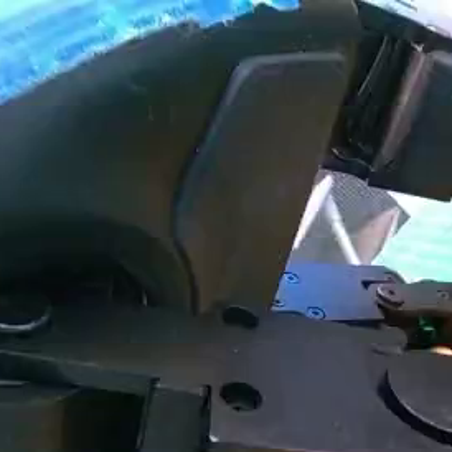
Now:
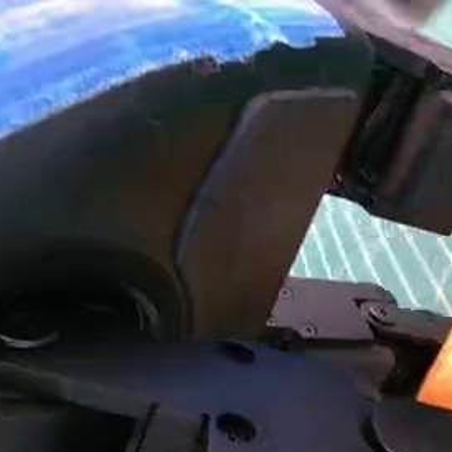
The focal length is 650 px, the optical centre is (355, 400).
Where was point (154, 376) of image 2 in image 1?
on the gripper
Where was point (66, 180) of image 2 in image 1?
on the gripper
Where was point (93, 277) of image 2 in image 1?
on the gripper
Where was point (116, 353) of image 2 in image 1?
on the gripper
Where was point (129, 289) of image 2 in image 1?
on the gripper
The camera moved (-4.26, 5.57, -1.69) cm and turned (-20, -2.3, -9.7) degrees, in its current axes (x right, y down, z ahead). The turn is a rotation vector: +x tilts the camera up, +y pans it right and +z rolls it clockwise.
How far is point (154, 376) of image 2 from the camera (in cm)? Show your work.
Same point in image 1: it moves with the camera, so can't triangulate
Depth ≈ 6.1 cm
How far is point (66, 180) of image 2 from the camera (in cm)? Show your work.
Same point in image 1: it moves with the camera, so can't triangulate
Depth ≈ 5.4 cm
